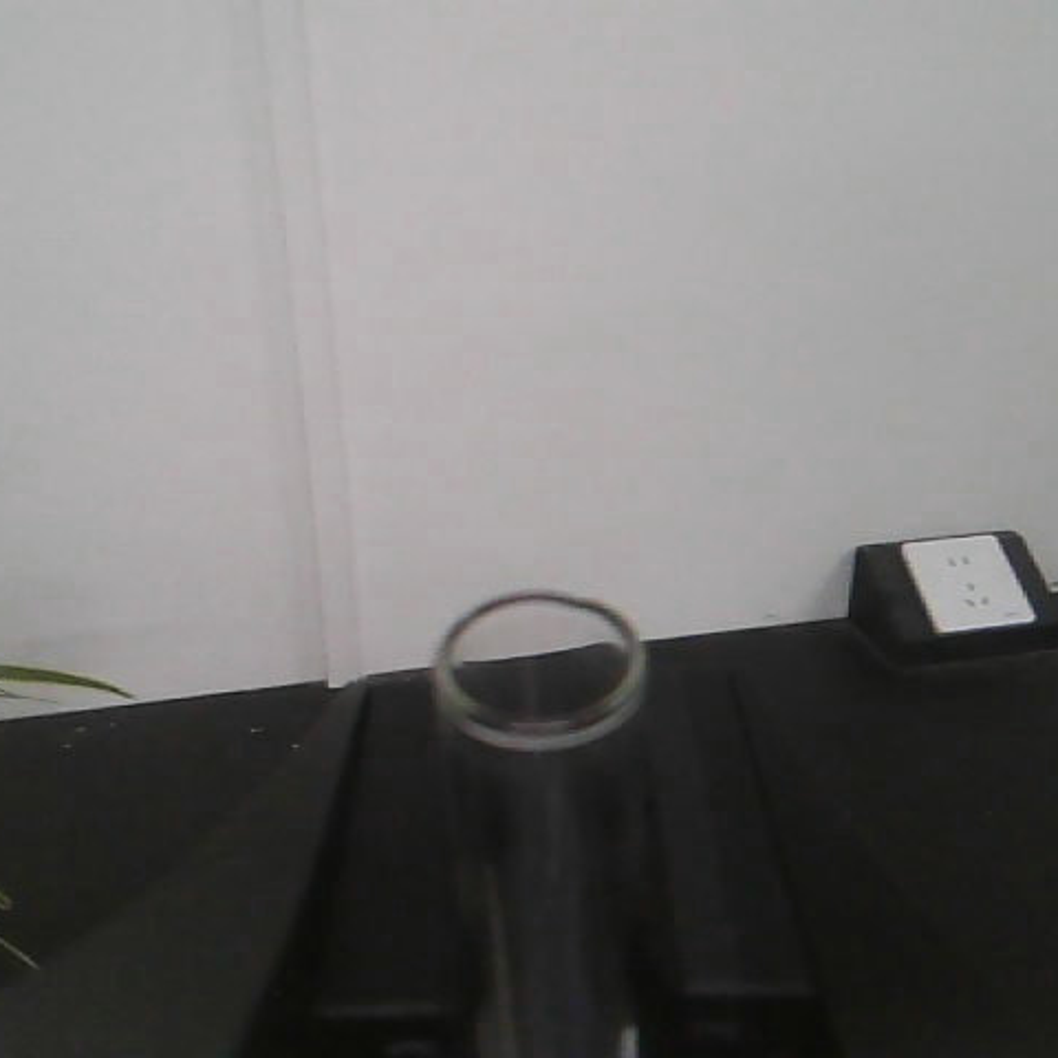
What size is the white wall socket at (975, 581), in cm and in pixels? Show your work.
True size ≈ 8.6 cm
Edge pixels: (917, 588), (1018, 577)
Size in the image = √((1018 − 917)² + (588 − 577)²) = 102 px
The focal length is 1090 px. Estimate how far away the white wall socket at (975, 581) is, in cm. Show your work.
Distance from the camera = focal length × true size ÷ size in the image = 1090 × 8.6 ÷ 102 = 91.9 cm
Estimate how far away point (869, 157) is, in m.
0.801
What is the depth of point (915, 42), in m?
0.780
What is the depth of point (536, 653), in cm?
10.5
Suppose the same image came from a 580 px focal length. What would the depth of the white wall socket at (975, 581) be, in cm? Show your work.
Distance from the camera = focal length × true size ÷ size in the image = 580 × 8.6 ÷ 102 = 48.9 cm
